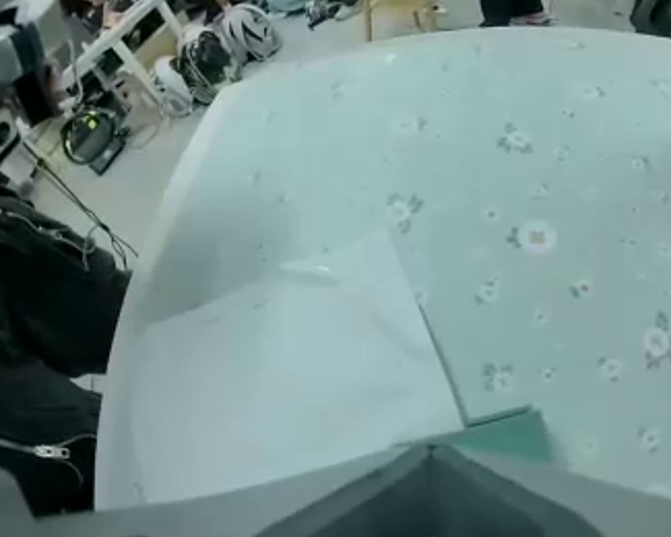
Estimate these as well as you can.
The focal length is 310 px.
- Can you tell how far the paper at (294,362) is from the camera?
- 17.1 centimetres
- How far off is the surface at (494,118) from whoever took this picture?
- 18.9 centimetres
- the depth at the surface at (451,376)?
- 13.4 centimetres
